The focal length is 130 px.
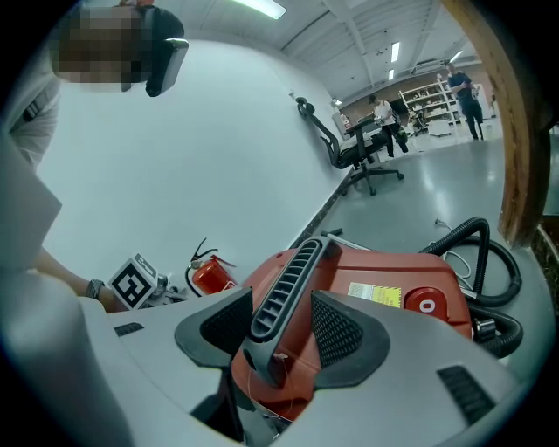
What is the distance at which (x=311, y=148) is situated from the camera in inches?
47.46

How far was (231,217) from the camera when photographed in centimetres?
65.2

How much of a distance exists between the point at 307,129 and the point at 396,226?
123.4cm

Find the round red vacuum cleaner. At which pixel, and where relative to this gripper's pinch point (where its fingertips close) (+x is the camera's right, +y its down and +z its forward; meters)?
(376,280), offset (0.096, 0.000, -0.003)

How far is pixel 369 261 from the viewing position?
0.395 feet

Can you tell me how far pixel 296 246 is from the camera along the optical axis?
92.1cm

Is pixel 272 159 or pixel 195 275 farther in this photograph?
pixel 272 159

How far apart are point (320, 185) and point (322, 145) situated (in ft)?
1.913

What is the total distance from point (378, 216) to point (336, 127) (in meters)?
1.919

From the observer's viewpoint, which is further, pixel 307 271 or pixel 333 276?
pixel 333 276

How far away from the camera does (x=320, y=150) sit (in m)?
1.328

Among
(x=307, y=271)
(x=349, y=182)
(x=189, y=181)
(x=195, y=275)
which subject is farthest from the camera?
(x=349, y=182)

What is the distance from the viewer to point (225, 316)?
71 mm

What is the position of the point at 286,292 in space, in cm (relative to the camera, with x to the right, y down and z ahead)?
(0.4, 5.8, 10.5)

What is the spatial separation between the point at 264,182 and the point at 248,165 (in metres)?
0.143

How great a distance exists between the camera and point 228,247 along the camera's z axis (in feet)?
2.052

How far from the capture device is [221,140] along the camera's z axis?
2.068ft

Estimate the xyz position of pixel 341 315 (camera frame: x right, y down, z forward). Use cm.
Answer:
(3.6, 5.5, 6.5)
